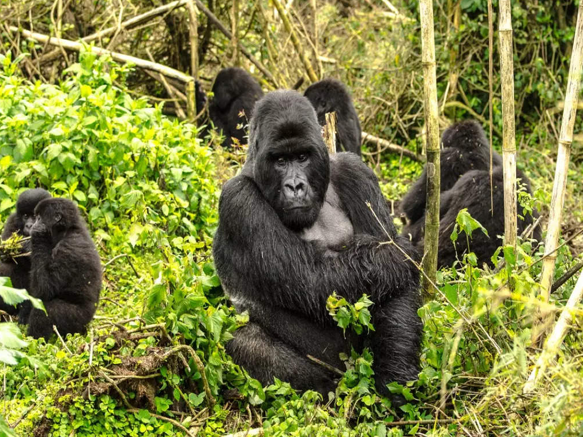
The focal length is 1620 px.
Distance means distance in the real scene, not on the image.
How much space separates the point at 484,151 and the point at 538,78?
16.3ft

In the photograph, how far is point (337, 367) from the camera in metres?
8.06

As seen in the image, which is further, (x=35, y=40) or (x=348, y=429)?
(x=35, y=40)

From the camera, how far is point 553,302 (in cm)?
672

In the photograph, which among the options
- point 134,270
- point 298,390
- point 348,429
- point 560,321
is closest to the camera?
point 560,321

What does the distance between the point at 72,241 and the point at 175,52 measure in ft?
33.4

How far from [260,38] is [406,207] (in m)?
7.56

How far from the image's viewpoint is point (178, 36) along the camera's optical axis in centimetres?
1950

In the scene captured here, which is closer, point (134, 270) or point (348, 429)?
point (348, 429)

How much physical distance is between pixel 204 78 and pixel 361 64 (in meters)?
2.11

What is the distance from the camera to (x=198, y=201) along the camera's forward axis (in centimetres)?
1207

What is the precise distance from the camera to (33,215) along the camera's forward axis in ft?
34.0

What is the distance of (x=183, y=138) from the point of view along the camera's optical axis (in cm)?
1302

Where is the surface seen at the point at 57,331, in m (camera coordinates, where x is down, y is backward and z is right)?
(0.63, -8.96, -1.29)

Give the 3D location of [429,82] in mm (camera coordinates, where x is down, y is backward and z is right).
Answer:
(-584, -6942, 593)

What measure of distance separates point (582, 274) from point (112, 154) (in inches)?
263

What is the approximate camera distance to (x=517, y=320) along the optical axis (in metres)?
6.76

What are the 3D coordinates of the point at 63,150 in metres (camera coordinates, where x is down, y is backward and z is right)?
(-0.48, -11.51, -1.62)

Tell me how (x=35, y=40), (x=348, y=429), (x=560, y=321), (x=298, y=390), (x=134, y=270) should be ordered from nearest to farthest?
(x=560, y=321), (x=348, y=429), (x=298, y=390), (x=134, y=270), (x=35, y=40)

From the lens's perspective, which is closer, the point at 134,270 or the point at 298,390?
the point at 298,390

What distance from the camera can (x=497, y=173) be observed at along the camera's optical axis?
11.3 m

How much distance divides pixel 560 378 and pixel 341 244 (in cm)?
340

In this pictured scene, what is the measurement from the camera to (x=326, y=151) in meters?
8.04
